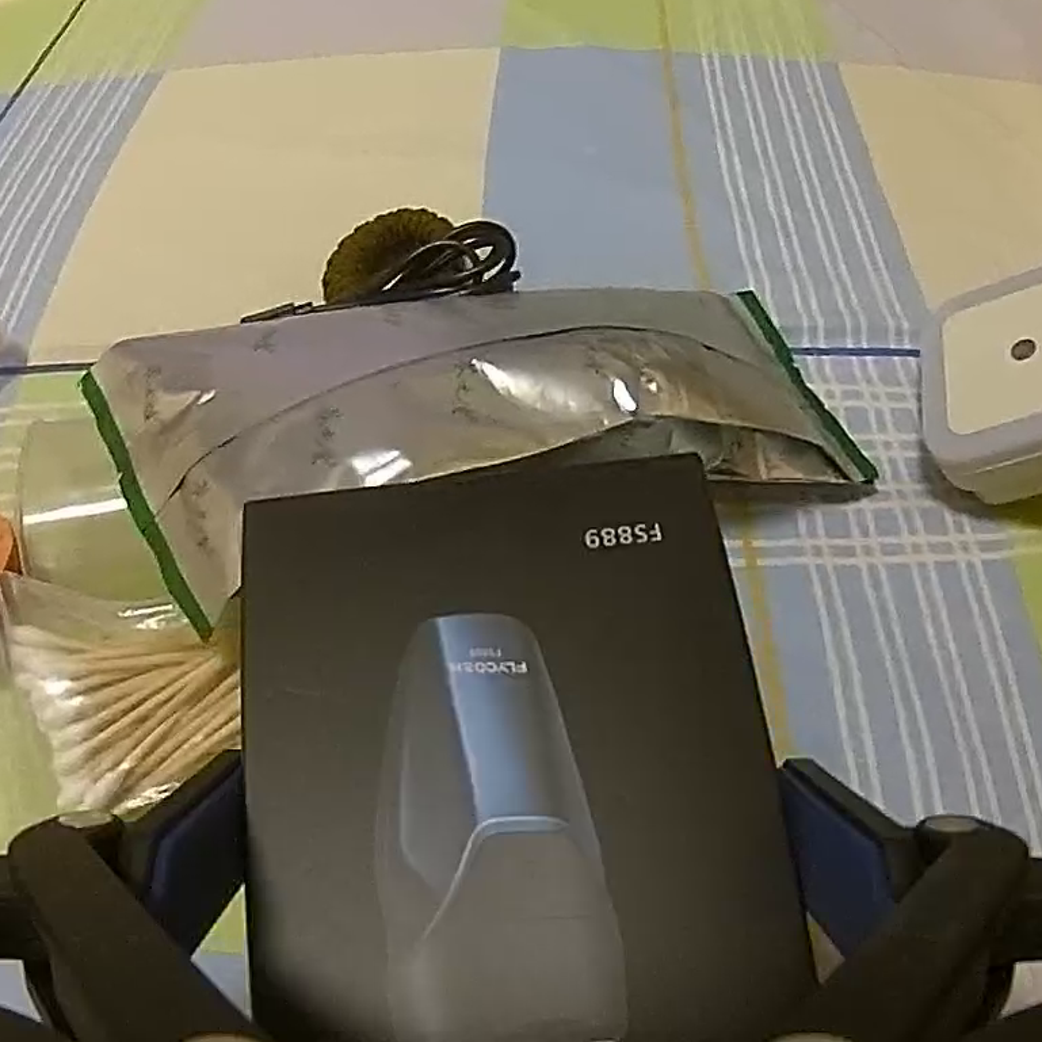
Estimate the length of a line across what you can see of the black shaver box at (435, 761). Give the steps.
Physical span ≈ 7.4 cm
Endpoints: (245, 770), (770, 746)
Span in the image = sqrt((770 - 245)^2 + (770 - 746)^2) = 526 px
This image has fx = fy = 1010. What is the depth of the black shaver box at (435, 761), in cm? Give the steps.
Distance = focal length * physical span / span in the image = 1010 * 7.4 / 526 = 14.2 cm
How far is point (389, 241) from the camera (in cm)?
29.6
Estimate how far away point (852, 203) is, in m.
0.333
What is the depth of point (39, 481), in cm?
23.1
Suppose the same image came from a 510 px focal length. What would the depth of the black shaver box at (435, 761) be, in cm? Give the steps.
Distance = focal length * physical span / span in the image = 510 * 7.4 / 526 = 7.2 cm
